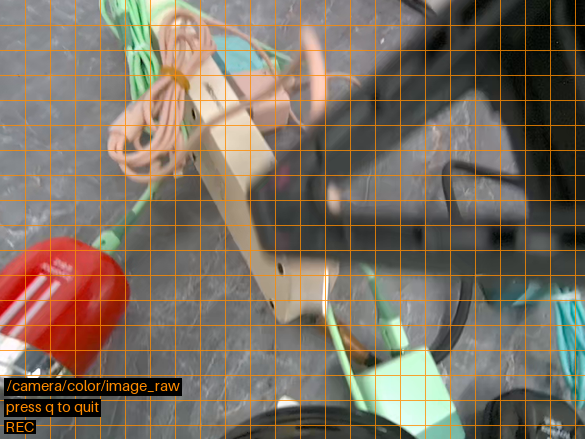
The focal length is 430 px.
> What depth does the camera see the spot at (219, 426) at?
Around 19.6 centimetres.
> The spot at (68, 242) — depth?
Around 20.8 centimetres.
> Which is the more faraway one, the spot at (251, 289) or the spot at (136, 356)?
The spot at (251, 289).
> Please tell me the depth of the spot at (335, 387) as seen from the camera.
Around 21.6 centimetres.
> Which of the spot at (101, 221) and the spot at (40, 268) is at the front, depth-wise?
The spot at (40, 268).
